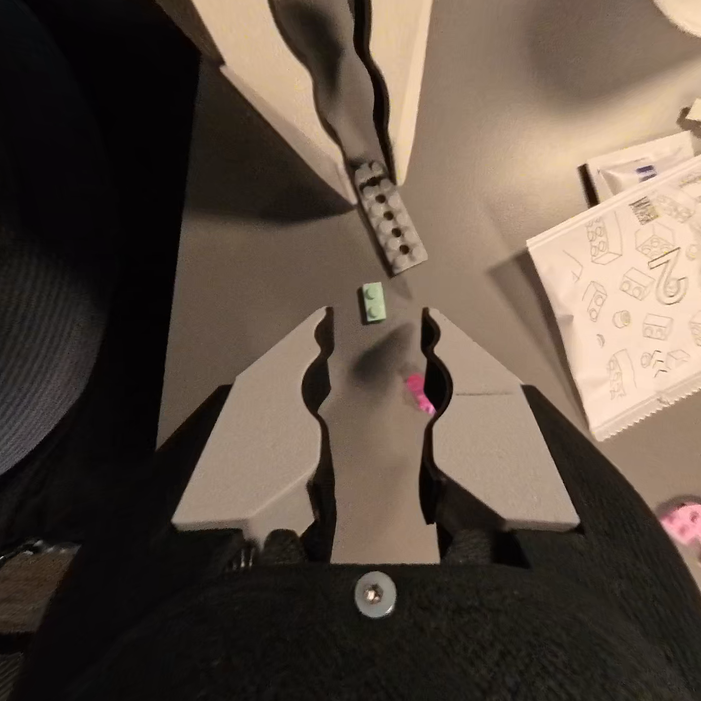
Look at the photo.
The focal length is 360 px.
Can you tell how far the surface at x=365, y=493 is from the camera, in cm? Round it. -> 16 centimetres
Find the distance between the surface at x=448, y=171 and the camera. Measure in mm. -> 157 millimetres
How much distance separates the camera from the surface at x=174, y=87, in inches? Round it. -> 9 inches
